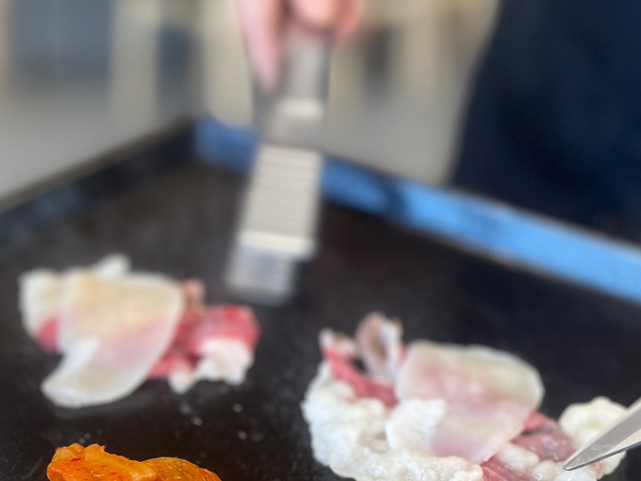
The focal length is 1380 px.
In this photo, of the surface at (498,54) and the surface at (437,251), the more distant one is the surface at (498,54).
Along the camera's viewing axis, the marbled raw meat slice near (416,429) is 21 inches out.
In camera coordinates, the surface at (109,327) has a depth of 22 inches.
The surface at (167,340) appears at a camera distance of 22 inches.
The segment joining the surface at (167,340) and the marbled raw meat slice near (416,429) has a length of 4 inches.
